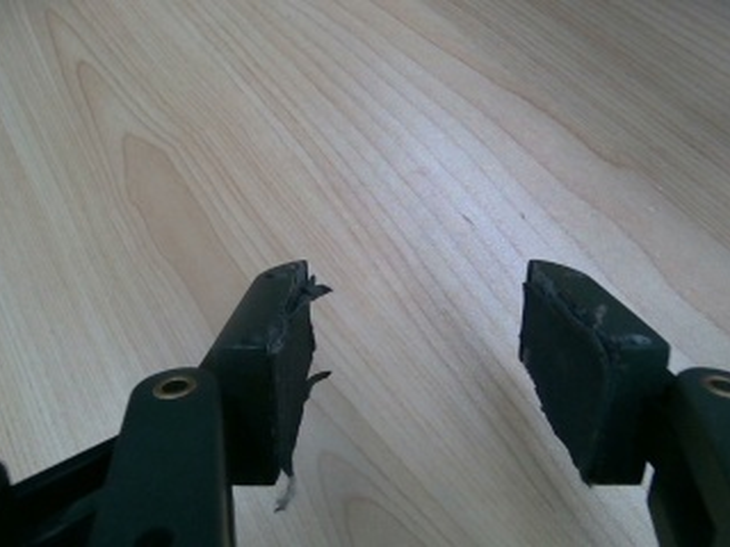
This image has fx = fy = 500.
> Distance from camera: which is greater, pixel (12,160) or pixel (372,188)?
pixel (12,160)
> Of pixel (703,406) and pixel (395,404), which lies nearer to the camera?
pixel (703,406)
> How far does the camera sit from pixel (594,199)?
~15.4 centimeters
> From the camera, how far is pixel (573,176)?
~15.8 centimeters
> Need depth of pixel (503,493) from the camera.
~13.4 centimeters
